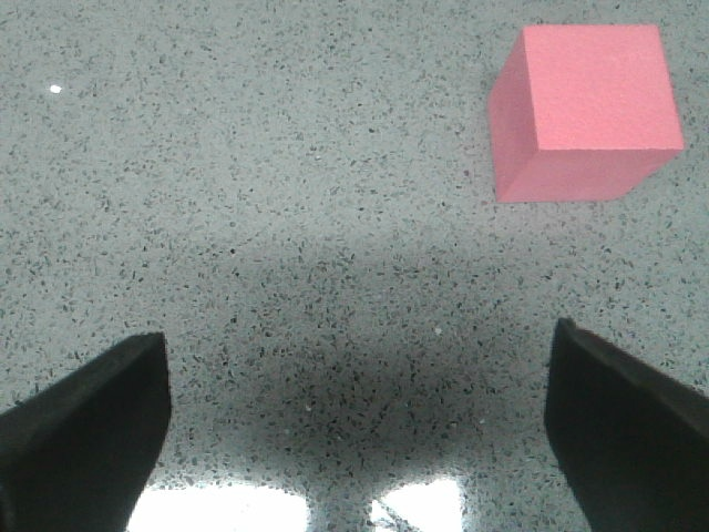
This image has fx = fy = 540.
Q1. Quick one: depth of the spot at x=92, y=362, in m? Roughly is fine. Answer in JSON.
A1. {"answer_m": 0.08}

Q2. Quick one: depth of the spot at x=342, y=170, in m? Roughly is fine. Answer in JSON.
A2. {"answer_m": 0.27}

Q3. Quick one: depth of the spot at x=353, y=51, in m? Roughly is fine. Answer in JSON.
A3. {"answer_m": 0.29}

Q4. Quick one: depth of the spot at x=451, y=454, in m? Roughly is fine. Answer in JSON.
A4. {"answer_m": 0.23}

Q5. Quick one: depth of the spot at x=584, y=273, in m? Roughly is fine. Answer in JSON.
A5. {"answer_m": 0.26}

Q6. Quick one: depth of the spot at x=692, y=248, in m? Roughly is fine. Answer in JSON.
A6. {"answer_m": 0.27}

